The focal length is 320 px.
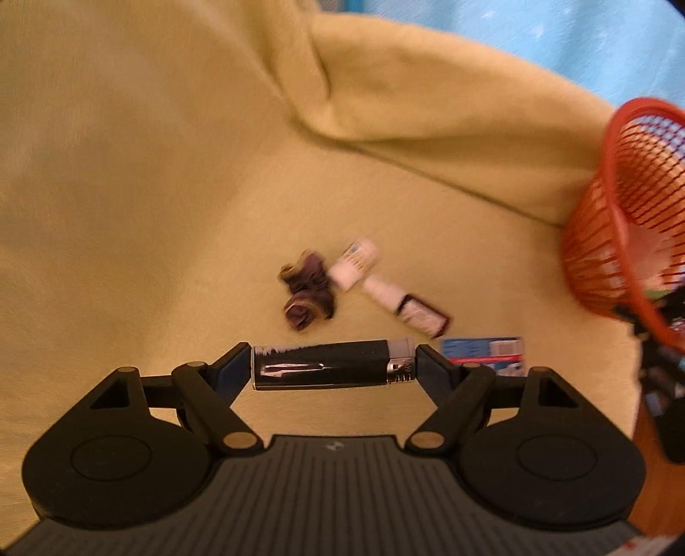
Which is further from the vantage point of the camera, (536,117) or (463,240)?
(463,240)

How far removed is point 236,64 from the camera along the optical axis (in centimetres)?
23.4

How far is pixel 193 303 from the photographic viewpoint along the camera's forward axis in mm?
292

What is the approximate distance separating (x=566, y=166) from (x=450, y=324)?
21.7 cm

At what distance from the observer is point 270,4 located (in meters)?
0.21

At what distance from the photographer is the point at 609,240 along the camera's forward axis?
20.3cm

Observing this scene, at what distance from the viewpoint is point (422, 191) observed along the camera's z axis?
0.35m

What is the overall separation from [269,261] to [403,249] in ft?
0.43

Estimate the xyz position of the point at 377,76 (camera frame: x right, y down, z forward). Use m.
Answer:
(0.041, -0.210, 0.290)

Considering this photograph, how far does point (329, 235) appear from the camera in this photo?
12.81 inches

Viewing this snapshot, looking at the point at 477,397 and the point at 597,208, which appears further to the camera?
the point at 597,208

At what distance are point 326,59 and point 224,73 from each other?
12.1cm

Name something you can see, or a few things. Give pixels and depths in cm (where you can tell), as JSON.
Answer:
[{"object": "yellow-green blanket", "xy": [128, 192]}, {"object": "black lighter", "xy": [330, 363], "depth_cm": 12.5}]

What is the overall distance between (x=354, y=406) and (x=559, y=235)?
1.011 ft

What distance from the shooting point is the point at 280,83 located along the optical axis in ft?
0.98

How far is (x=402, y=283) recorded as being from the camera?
0.30m

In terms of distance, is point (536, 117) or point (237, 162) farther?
point (237, 162)

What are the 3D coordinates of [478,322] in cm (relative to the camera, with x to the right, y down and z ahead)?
(13.2, 4.1, 28.5)
